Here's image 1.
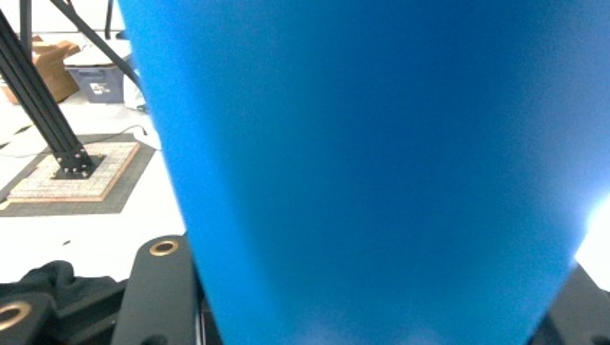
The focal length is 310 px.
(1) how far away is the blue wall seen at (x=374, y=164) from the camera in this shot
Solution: Its depth is about 0.04 m.
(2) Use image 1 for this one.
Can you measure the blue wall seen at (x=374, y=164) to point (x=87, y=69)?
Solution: Approximately 1.96 m.
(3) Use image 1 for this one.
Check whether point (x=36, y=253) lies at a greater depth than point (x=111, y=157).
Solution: no
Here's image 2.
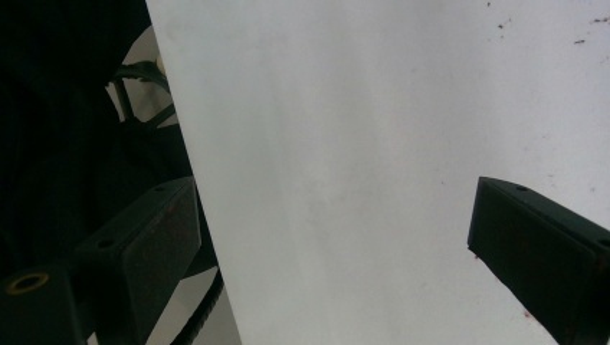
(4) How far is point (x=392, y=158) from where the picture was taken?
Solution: It's roughly 0.18 m from the lens.
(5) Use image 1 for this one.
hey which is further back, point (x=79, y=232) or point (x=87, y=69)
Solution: I'd go with point (x=87, y=69).
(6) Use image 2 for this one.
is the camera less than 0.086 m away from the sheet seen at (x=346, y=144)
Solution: no
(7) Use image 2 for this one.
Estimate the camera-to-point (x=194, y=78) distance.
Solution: I'd say 0.18 m.
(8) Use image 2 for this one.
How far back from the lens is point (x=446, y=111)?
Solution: The depth is 0.17 m.
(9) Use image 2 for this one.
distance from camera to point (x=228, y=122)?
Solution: It's roughly 0.18 m from the lens.
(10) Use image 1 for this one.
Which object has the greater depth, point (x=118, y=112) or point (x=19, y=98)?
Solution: Point (x=118, y=112) is deeper.
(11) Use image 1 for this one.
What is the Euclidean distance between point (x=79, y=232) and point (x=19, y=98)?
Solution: They're about 0.49 m apart.
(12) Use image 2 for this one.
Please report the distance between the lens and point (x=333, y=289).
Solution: That's 0.19 m.
